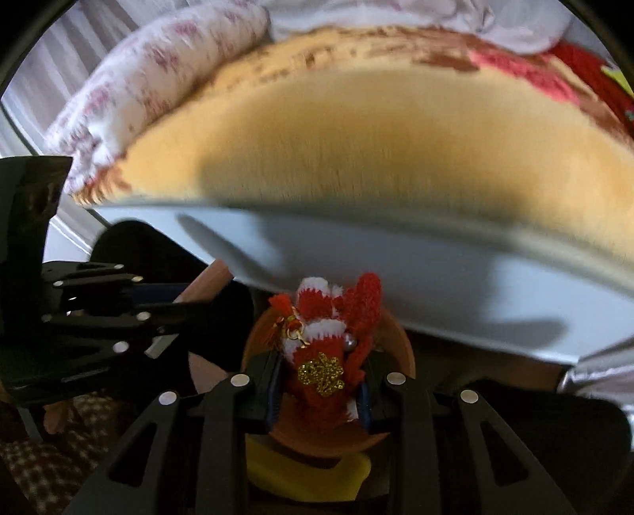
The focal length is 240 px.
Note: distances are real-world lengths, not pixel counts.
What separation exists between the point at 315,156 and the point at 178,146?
0.17m

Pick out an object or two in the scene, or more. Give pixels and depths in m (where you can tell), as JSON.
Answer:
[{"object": "floral-print pillow", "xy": [159, 79]}, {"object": "red-and-white knitted ornament", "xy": [328, 340], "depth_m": 0.087}]

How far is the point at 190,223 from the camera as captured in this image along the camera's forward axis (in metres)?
0.38

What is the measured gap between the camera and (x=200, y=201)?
220mm

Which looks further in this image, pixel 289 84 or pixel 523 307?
pixel 523 307

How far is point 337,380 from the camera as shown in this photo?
8.2 centimetres

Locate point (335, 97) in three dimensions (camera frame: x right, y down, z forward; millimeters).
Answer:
(11, -118, 131)

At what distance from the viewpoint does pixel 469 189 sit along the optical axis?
107 mm

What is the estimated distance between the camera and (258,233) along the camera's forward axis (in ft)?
1.05

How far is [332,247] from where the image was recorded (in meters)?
0.28

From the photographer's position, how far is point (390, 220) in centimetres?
15.8

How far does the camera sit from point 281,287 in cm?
53.1

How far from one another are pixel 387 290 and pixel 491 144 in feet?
0.87

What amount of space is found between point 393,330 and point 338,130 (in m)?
0.26

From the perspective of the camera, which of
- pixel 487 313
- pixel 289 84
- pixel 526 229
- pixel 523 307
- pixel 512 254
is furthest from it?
pixel 487 313

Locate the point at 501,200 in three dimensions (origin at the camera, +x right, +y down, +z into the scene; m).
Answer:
(0.098, -0.040, 0.099)

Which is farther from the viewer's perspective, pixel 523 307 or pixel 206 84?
pixel 206 84

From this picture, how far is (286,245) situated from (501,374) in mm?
525
